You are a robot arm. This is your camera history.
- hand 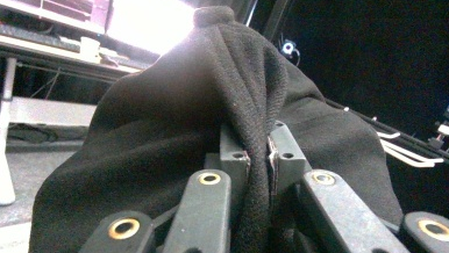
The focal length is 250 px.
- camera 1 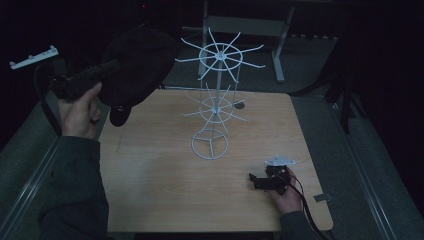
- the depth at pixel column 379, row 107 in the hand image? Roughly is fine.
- I'd say 140 cm.
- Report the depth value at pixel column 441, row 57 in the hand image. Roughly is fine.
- 123 cm from the camera.
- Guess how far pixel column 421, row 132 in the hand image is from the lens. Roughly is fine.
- Looks like 125 cm.
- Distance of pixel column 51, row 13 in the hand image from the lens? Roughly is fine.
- The camera is 132 cm from pixel column 51, row 13 in the hand image.
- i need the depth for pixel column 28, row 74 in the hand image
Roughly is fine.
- Close to 163 cm.
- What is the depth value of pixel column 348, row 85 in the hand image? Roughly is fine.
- 154 cm.
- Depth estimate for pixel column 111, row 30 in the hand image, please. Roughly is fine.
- Looks like 154 cm.
